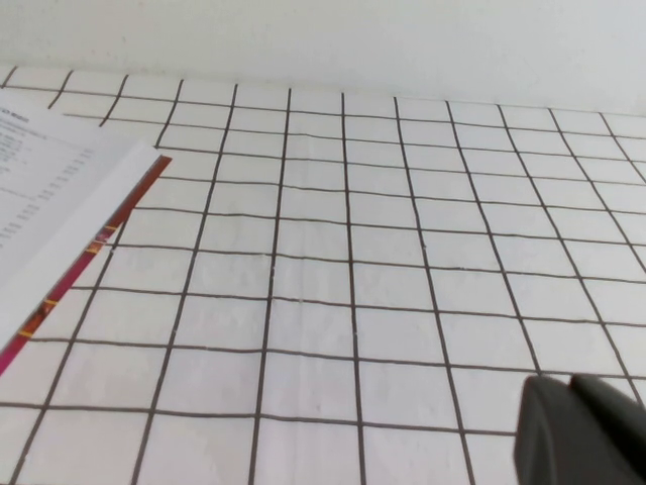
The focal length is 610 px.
In the real scene, the spot at x=562, y=278 and the spot at x=130, y=16 are separated by 39.8 cm, point to point.
Of the spot at x=562, y=278 and the spot at x=48, y=420, the one farther from the camera is the spot at x=562, y=278.
The camera is separated from the spot at x=242, y=345 by 31.4 cm.
The distance from the camera to the spot at x=130, y=16 is 51.6 cm.
